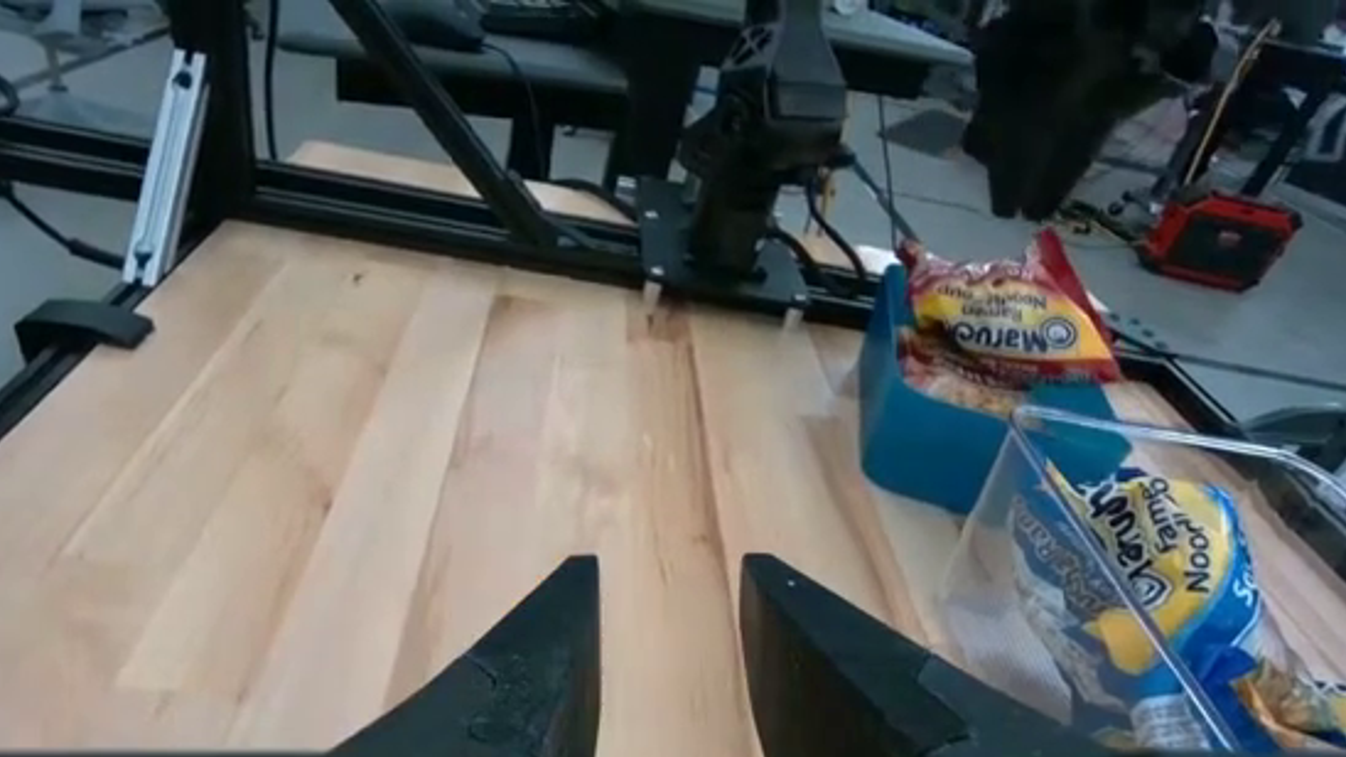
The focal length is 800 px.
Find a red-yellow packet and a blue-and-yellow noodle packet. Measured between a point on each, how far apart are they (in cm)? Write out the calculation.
Red-yellow packet: pixel (1010, 308), depth ≈ 42.0 cm
Blue-and-yellow noodle packet: pixel (1163, 519), depth ≈ 29.3 cm
Offset across the image ≈ 10.1 cm
Depth offset = 42.0 − 29.3 = 12.7 cm
Straight-line distance = √(offset across the image² + depth offset²) = √(10.1² + 12.7²) = 16.2 cm
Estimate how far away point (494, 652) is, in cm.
7.6
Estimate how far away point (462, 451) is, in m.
0.408
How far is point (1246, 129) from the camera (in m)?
3.640
